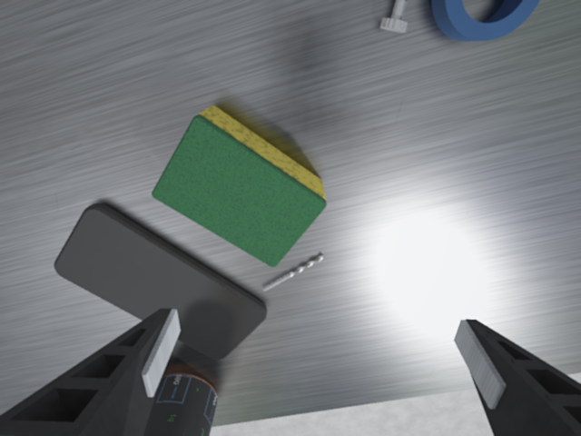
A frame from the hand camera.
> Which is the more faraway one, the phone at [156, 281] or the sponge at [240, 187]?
The phone
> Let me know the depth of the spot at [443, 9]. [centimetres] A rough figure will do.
~17 cm
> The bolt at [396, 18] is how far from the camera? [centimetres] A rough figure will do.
~18 cm
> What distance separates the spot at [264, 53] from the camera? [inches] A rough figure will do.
~8 in
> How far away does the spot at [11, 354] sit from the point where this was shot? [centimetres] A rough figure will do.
~31 cm
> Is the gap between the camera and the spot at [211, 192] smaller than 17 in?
Yes
